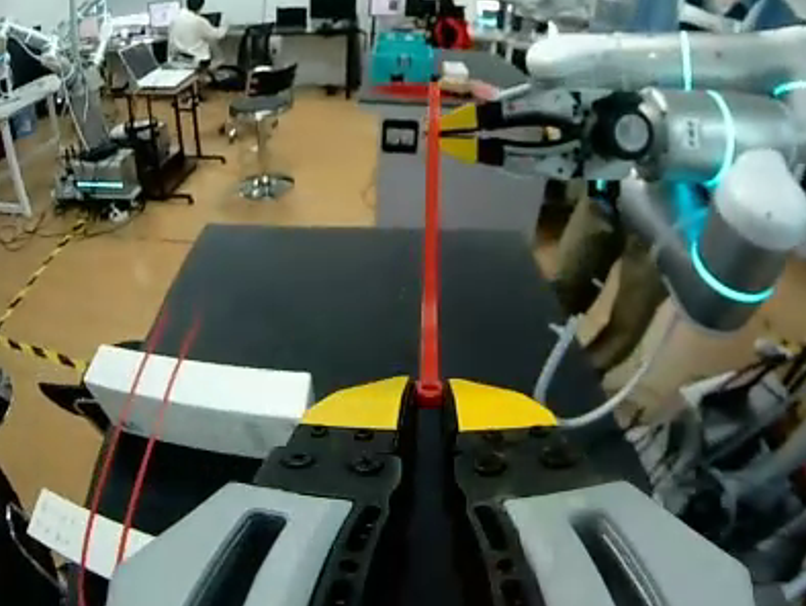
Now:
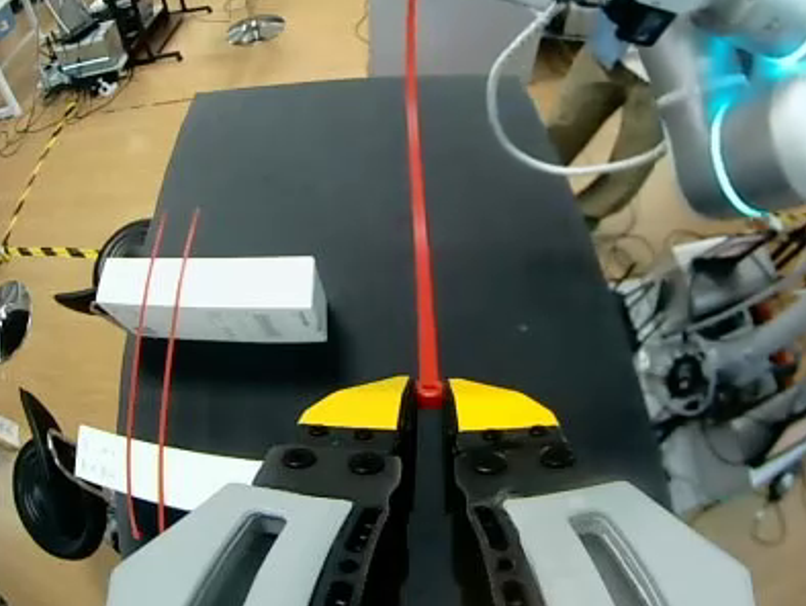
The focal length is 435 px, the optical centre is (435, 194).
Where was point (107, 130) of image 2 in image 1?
[112, 253]
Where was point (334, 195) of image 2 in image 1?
[335, 329]
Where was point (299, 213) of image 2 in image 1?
[299, 343]
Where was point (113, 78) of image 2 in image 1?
[125, 206]
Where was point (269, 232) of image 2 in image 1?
[267, 356]
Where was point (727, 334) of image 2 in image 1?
[744, 464]
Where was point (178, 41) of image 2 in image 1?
[191, 185]
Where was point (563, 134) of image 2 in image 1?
[564, 286]
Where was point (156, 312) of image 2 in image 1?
[143, 403]
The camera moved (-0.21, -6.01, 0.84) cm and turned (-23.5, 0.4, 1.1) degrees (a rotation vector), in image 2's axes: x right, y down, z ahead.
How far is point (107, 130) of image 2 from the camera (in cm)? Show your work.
In image 1: (112, 253)
Lens distortion: too large to triangulate
Depth ≈ 178.0 cm
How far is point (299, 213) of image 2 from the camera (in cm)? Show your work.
In image 1: (299, 343)
Lens distortion: too large to triangulate
Depth ≈ 62.8 cm
